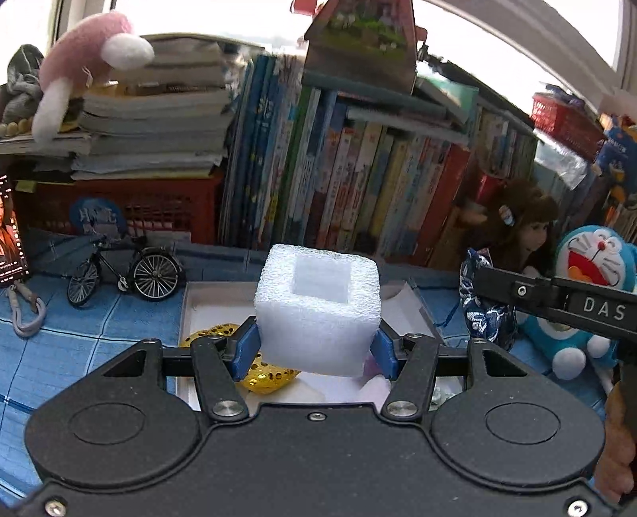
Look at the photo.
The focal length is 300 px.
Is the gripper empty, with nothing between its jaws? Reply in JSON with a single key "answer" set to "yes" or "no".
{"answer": "no"}

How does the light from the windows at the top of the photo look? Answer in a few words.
Very bright and overexposed

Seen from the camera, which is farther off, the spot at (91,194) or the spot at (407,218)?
The spot at (407,218).

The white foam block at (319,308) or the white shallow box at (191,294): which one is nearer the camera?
The white foam block.

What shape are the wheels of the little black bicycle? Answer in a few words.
Round, like circles

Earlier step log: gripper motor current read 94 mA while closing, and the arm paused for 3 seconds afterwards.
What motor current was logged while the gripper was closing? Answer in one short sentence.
The logged motor current was 94 mA.

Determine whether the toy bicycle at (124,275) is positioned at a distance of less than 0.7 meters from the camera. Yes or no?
Yes.

